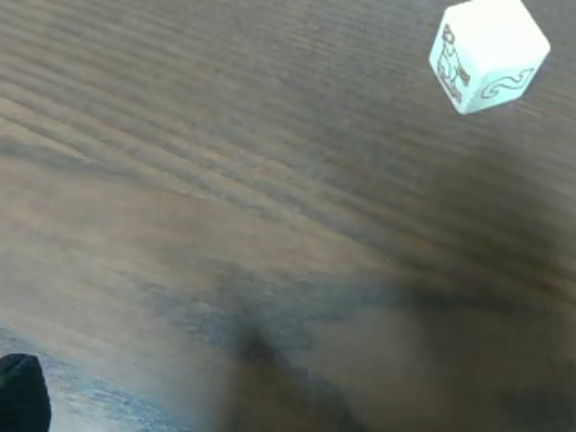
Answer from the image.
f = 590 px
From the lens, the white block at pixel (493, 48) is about 20.8 centimetres away.
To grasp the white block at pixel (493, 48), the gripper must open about 4.0 centimetres.
